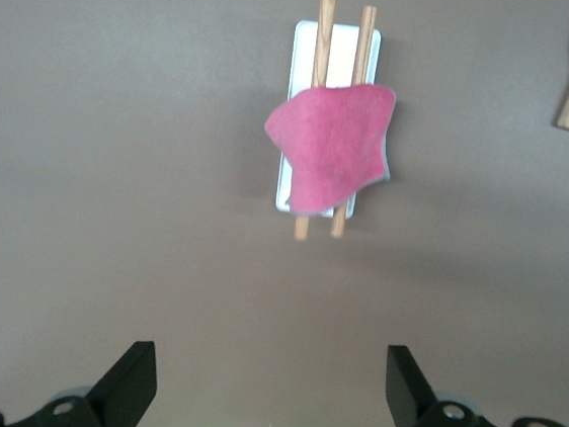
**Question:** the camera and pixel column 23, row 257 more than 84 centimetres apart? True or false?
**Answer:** False.

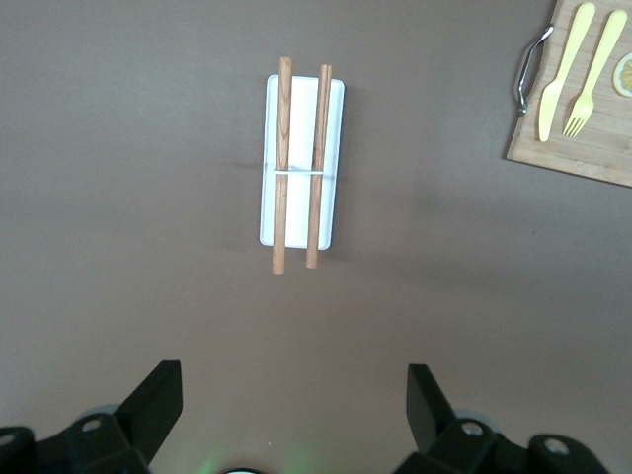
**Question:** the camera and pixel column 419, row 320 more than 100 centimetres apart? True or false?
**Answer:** False.

